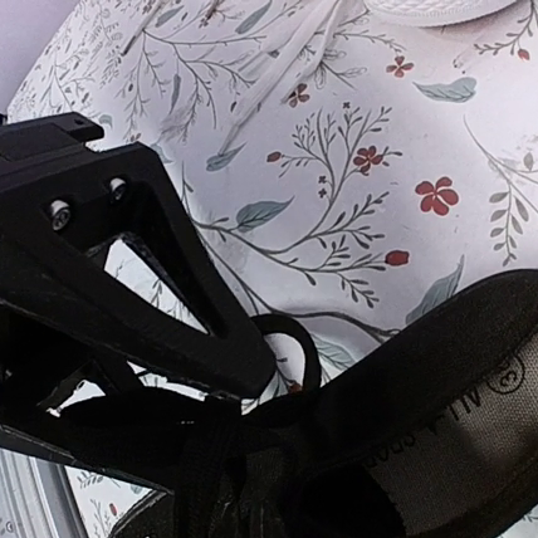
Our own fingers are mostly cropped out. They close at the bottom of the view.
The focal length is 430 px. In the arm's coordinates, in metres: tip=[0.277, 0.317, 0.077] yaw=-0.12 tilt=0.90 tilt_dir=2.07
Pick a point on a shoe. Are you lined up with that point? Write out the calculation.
Shoe: pixel (401, 464)
Spot straight below the gripper: (360, 474)
Offset right in the image ≈ 0.022 m
Offset up in the image ≈ 0.007 m
Image right, in the arm's axes = (cos(yaw), sin(yaw)) = (cos(-0.12), sin(-0.12)) = (0.993, -0.120)
Image up, in the arm's axes = (-sin(yaw), cos(yaw)) = (0.120, 0.993)
Move = offset right × image right + offset up × image up = 0.022 × (0.993, -0.120) + 0.007 × (0.120, 0.993) = (0.023, 0.004) m
New position = tip + move = (0.277, 0.317) + (0.023, 0.004) = (0.300, 0.321) m
Length of the move = √(0.023² + 0.004²) = 0.023 m
Lined up (within 0.02 m)? 0.023 ≥ 0.02, so no
